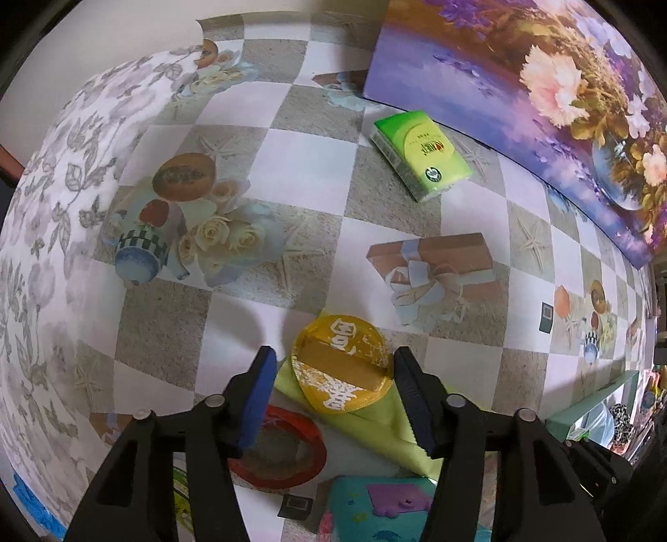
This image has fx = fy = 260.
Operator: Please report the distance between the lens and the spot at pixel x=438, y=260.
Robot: ~156 millimeters
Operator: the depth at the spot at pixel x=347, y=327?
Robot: ~123 millimeters
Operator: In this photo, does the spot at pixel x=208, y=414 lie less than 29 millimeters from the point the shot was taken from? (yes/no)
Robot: no
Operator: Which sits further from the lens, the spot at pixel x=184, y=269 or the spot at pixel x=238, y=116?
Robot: the spot at pixel x=238, y=116
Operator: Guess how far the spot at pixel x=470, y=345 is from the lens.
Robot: ~150 millimeters
